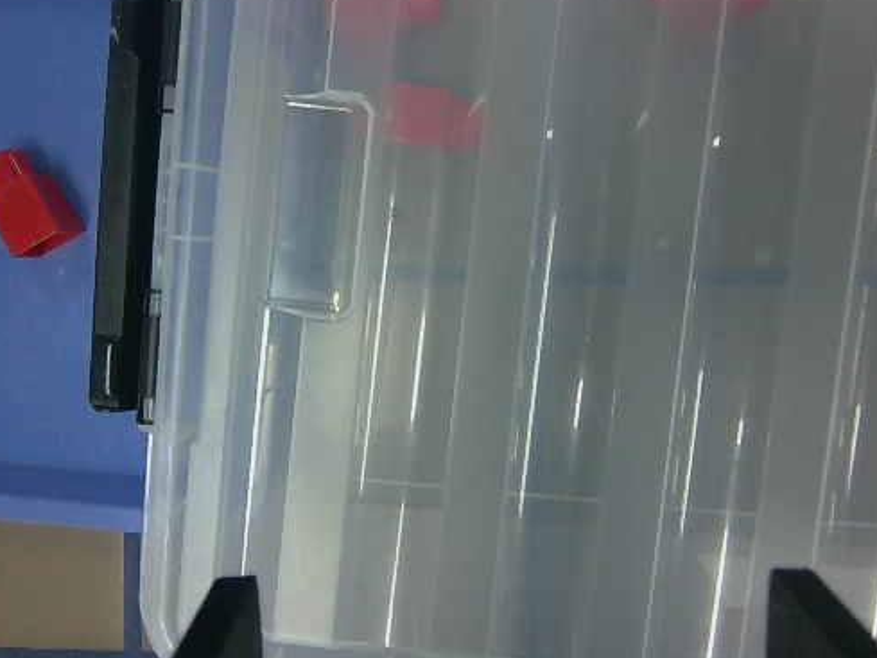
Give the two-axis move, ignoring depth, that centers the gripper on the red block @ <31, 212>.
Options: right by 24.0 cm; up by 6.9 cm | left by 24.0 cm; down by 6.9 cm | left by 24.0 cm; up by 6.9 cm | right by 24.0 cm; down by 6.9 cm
left by 24.0 cm; up by 6.9 cm
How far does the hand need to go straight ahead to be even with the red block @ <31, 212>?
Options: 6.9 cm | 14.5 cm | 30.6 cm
30.6 cm
